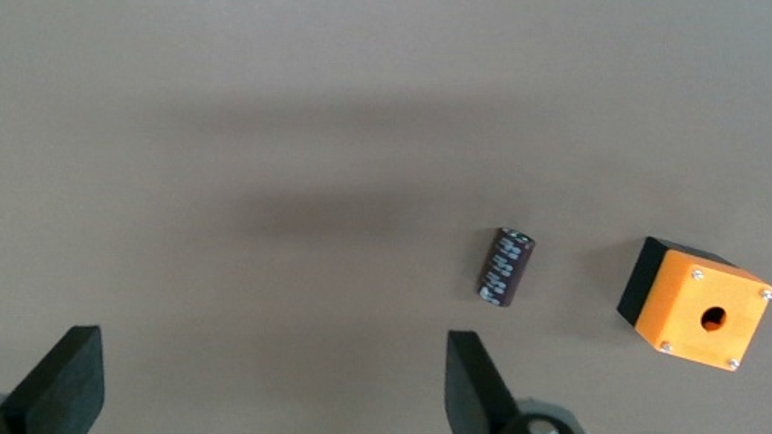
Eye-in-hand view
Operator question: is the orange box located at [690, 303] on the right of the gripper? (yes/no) Yes
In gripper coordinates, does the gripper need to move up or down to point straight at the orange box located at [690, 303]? down
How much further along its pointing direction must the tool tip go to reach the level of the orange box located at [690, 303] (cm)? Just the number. 28.5
